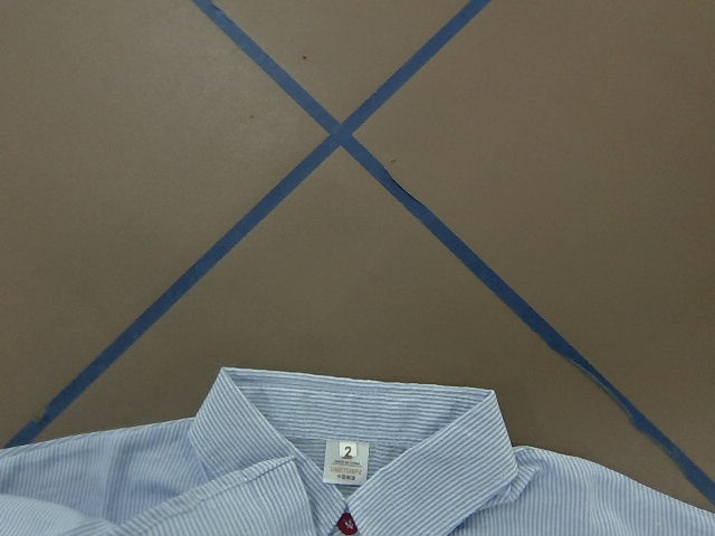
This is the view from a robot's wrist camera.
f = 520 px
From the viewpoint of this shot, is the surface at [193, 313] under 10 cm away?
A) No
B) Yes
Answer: A
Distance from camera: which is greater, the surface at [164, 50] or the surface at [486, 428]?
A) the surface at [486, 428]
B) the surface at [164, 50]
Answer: B
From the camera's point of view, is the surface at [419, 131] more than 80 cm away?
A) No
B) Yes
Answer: A
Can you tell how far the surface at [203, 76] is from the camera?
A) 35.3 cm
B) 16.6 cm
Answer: A
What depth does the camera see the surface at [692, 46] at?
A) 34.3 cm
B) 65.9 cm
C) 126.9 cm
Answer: A
